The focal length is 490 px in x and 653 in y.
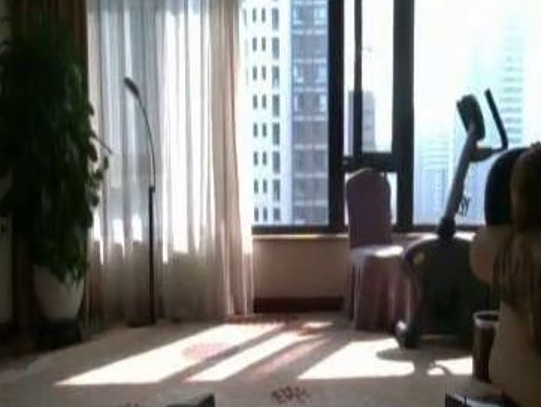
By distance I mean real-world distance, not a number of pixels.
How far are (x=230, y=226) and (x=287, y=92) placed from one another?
99.0 cm

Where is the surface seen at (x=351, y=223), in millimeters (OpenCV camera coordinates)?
(662, 126, 3917)

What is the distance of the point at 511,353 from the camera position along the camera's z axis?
7.004ft

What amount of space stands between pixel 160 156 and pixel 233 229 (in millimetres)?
724

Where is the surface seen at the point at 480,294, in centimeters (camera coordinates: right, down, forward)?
(141.8, 45.7, 317.4)

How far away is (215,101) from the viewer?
397.8 centimetres

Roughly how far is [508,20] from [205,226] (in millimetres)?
2898

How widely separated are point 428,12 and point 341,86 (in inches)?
34.33

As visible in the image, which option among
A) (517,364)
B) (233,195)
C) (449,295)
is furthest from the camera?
(233,195)

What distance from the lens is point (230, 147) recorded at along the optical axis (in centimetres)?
396.6

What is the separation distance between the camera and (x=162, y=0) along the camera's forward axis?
158.10 inches

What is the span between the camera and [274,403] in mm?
2354

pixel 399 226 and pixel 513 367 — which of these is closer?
pixel 513 367

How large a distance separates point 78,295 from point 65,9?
1656 millimetres

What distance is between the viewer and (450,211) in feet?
10.611

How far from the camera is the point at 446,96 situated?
414.1 cm

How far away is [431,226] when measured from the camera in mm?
4122

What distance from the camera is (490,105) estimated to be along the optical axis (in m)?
3.076

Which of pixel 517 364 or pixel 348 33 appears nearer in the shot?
pixel 517 364

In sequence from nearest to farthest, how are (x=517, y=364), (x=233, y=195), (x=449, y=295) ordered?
1. (x=517, y=364)
2. (x=449, y=295)
3. (x=233, y=195)

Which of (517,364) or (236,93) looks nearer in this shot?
(517,364)

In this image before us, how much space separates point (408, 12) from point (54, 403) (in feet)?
11.198

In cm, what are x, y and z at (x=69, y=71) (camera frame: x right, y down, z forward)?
(-128.8, -63.2, 328.7)
